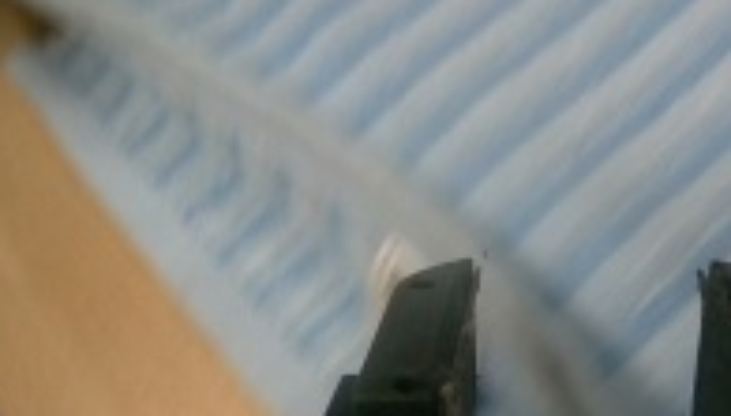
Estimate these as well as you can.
1. point (699, 140) or point (230, 174) nearer to camera
Point (699, 140).
2. point (642, 271) or point (69, 222) nearer to camera
Point (642, 271).
3. point (301, 256) or point (118, 43) nearer to camera
Point (301, 256).
